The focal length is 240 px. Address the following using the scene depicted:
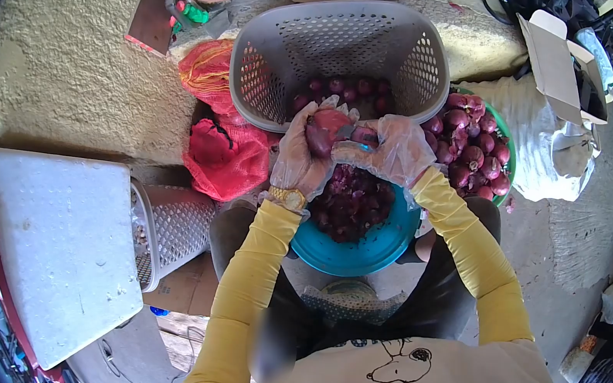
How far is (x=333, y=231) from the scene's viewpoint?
0.805 metres

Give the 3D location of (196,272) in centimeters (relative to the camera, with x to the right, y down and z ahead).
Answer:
(-42.4, 31.2, 81.1)

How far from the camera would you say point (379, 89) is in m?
0.735

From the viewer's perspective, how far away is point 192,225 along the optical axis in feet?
2.210

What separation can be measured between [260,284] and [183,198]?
49.4 cm

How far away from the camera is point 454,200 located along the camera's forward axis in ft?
0.929

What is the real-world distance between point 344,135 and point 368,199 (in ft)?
1.650

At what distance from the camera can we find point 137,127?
1.611ft

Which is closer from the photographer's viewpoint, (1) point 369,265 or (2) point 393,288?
(1) point 369,265

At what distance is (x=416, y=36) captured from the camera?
0.439 m

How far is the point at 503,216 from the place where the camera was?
726 millimetres

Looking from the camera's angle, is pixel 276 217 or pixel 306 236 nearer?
pixel 276 217

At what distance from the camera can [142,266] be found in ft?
1.586

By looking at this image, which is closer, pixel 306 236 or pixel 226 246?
pixel 226 246

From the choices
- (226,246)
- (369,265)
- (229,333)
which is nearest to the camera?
(229,333)

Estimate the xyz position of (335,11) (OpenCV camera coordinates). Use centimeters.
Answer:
(6.4, -42.4, 44.4)

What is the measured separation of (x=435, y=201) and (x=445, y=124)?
298 mm

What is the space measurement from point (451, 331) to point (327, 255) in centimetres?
43.9

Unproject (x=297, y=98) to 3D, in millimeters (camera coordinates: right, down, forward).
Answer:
(-35, -324, 788)

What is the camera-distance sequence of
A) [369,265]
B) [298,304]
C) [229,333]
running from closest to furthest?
[229,333], [298,304], [369,265]

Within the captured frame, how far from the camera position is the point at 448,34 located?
46.4 cm

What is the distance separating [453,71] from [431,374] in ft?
2.940

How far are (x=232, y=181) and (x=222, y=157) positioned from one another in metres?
0.086
